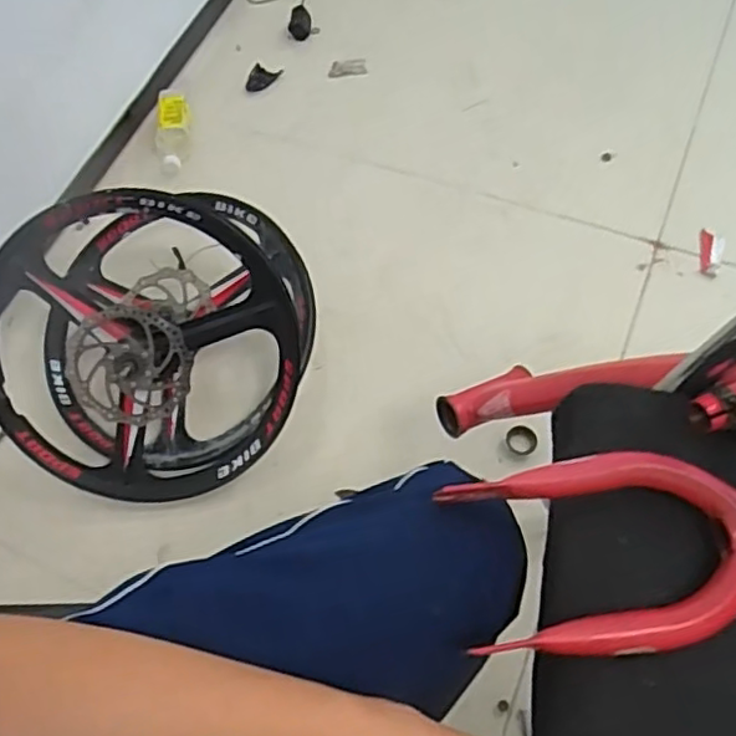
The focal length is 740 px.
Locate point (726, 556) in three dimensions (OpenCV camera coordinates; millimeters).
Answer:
(225, 118, 482)

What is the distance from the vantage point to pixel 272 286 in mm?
910

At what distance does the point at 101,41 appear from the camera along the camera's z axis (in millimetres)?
1248

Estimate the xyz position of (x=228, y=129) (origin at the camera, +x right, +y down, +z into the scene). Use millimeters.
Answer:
(-251, -425, 1289)

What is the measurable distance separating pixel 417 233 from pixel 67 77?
67.6 centimetres

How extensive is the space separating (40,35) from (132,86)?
0.697 ft

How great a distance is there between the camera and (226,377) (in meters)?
1.192

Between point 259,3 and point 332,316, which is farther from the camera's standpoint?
point 259,3

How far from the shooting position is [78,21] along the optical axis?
1.195m

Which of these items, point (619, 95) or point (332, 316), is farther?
point (619, 95)

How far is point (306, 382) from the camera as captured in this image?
1.092 m

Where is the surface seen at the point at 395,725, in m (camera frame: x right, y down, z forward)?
(0.013, 0.179, 0.379)

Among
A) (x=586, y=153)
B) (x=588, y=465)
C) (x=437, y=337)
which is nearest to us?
(x=588, y=465)

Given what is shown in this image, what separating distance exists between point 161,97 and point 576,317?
2.620 feet

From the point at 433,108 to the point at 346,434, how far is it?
62.6cm

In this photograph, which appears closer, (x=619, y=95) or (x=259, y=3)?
(x=619, y=95)

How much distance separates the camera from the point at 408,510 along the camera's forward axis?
51.2 cm

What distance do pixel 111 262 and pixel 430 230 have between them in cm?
51.2

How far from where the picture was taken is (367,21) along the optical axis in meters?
1.451

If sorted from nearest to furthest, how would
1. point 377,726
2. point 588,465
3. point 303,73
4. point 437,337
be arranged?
point 377,726 → point 588,465 → point 437,337 → point 303,73

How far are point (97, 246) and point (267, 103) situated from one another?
449 millimetres

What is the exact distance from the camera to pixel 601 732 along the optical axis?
459 millimetres

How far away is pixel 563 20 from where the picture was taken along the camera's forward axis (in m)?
1.417
